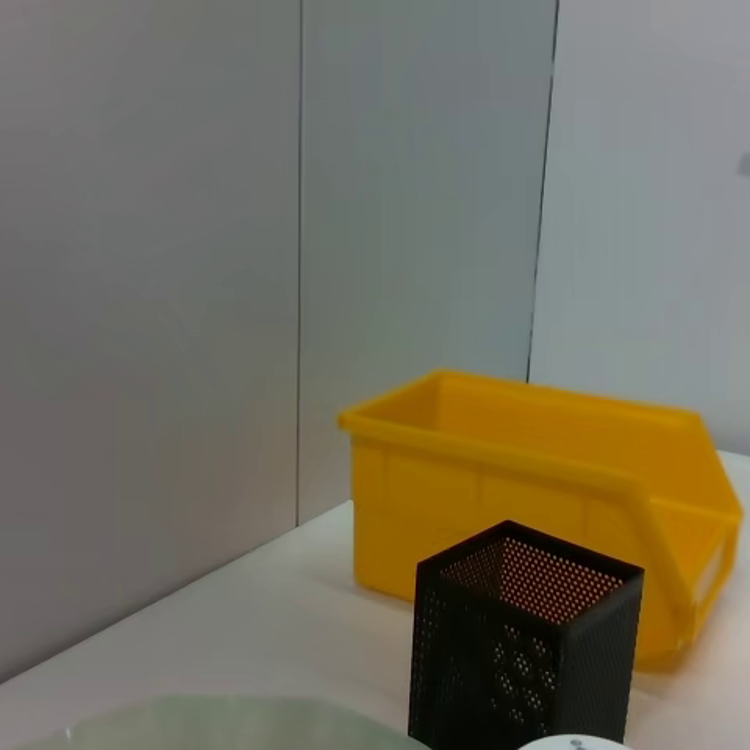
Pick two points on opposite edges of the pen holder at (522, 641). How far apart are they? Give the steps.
Actual span ≈ 9.7 cm
Edges: (412, 631), (635, 644)
Apparent span = √((635 - 412)² + (644 - 631)²) = 223 px
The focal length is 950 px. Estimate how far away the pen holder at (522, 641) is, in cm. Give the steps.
Depth = focal length · actual span / apparent span = 950 · 9.7 / 223 = 41.3 cm
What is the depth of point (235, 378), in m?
0.62
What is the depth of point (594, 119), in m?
0.93
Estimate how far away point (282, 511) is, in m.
0.70
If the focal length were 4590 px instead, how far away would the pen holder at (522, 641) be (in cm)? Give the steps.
Depth = focal length · actual span / apparent span = 4590 · 9.7 / 223 = 199.7 cm
